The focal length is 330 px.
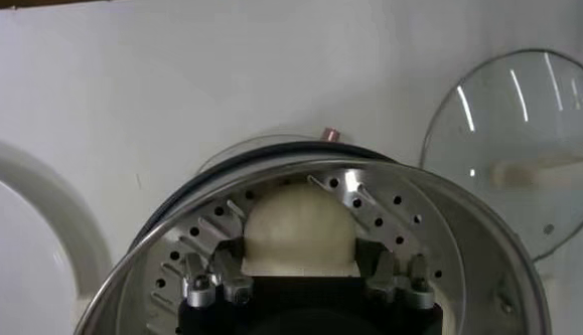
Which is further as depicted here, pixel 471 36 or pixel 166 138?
pixel 471 36

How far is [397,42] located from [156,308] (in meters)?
0.37

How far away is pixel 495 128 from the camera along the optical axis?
426mm

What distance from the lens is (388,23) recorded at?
1.256 ft

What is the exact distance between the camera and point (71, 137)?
34.2cm

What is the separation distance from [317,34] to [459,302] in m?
0.30

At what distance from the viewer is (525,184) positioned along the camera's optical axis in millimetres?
391

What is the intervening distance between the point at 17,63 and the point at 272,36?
0.26 meters

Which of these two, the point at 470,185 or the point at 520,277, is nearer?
the point at 520,277

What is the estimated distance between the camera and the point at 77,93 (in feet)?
1.10

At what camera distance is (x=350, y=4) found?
14.64 inches

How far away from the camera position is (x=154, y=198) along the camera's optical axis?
0.37 m

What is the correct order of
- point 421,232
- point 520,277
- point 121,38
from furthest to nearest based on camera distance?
point 121,38
point 421,232
point 520,277

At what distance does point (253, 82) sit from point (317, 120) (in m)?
0.09

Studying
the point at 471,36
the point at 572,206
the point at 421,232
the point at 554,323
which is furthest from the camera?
the point at 554,323

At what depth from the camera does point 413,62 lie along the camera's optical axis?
1.299 ft

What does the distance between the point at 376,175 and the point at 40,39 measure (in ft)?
1.15

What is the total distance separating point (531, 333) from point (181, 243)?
0.797 feet

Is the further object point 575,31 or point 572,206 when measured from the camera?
point 572,206

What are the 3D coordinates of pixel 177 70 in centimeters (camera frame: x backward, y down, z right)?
(-35.0, -10.4, -12.2)

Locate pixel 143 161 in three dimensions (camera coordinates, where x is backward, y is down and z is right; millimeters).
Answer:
(-359, -7, -163)

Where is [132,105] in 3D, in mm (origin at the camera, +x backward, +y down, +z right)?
(-347, -67, -171)

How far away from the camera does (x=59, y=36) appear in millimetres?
324
